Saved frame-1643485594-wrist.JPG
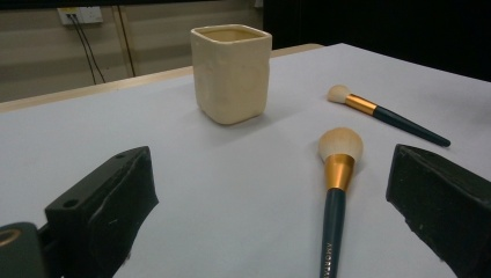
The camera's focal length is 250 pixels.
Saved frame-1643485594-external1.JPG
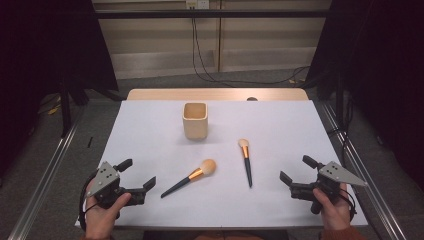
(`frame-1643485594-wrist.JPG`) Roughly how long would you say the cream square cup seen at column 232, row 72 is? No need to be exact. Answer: In the real world, the longest dimension of the cream square cup seen at column 232, row 72 is about 5 inches.
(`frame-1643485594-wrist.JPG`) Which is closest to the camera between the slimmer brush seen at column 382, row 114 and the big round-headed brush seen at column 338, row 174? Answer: Between the slimmer brush seen at column 382, row 114 and the big round-headed brush seen at column 338, row 174, the lens is nearest to the big round-headed brush.
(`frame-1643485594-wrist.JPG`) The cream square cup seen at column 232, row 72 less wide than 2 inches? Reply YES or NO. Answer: NO
